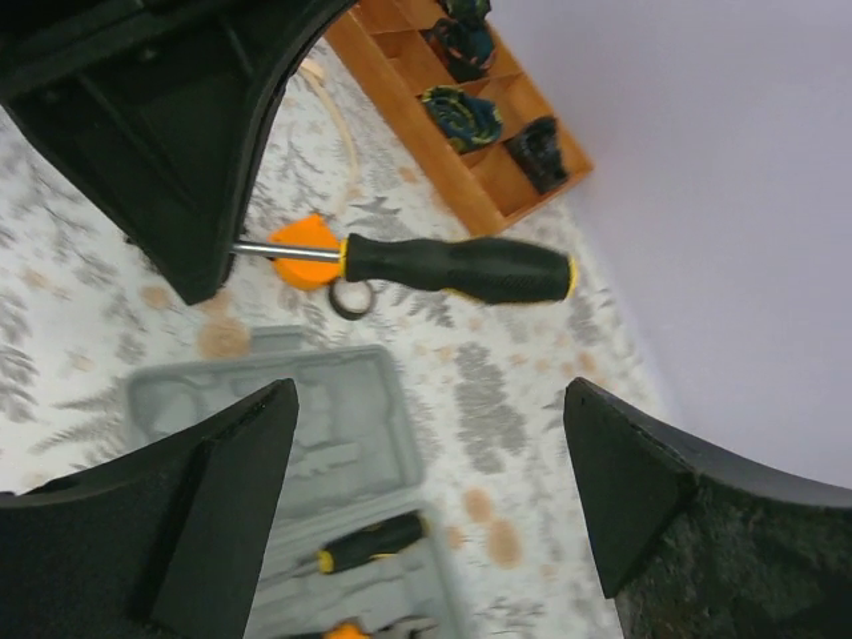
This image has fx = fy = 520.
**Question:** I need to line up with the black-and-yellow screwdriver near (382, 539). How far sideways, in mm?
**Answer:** For the black-and-yellow screwdriver near (382, 539): 33 mm left.

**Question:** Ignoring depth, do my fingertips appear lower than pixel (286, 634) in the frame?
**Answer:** No.

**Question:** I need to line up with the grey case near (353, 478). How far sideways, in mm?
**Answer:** For the grey case near (353, 478): 57 mm left.

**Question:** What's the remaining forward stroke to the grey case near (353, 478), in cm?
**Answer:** The grey case near (353, 478) is 8.1 cm ahead.

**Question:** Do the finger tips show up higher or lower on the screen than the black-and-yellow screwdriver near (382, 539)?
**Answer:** The finger tips are higher in the image.

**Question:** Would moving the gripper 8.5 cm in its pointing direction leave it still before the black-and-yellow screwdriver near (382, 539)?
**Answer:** no

